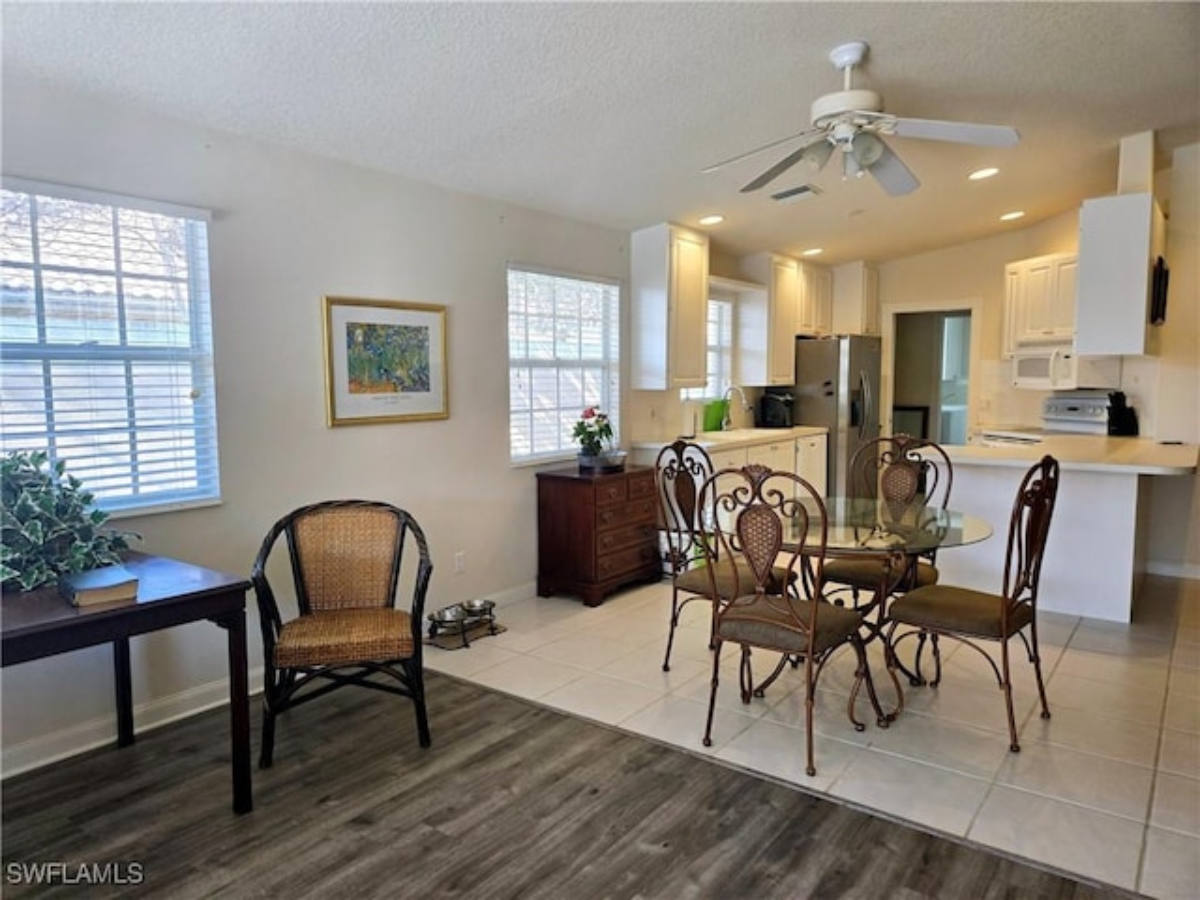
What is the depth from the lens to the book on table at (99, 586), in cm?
213.1
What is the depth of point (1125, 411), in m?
5.305
